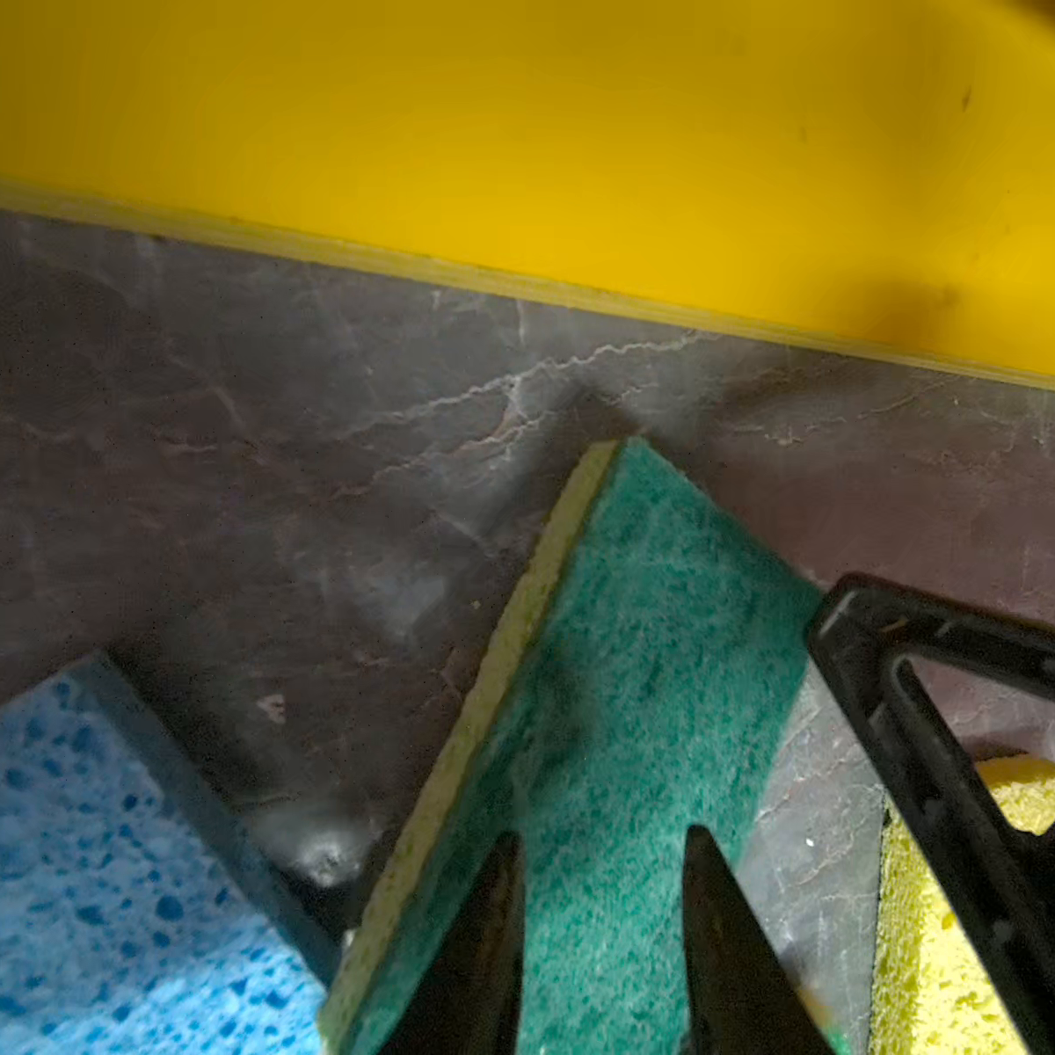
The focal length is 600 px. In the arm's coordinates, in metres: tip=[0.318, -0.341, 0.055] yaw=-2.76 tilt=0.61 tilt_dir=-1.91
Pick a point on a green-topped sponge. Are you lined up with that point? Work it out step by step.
Green-topped sponge: at (635, 658)
Spot straight below the gripper: (555, 812)
Offset right in the image ≈ 0.018 m
Offset up in the image ≈ 0.025 m
Image right, in the arm's axes = (cos(yaw), sin(yaw)) = (cos(-2.76), sin(-2.76)) = (-0.928, -0.372)
Image up, in the arm's axes = (-sin(yaw), cos(yaw)) = (0.372, -0.928)
Move = offset right * image right + offset up * image up = 0.018 * (-0.928, -0.372) + 0.025 * (0.372, -0.928) = (-0.007, -0.030) m
Goal = tip + move = (0.318, -0.341) + (-0.007, -0.030) = (0.311, -0.371) m
Distance to move = sqrt((-0.007)^2 + (-0.030)^2) = 0.031 m
Lined up (within 0.02 m)? 0.031 >= 0.02, so no
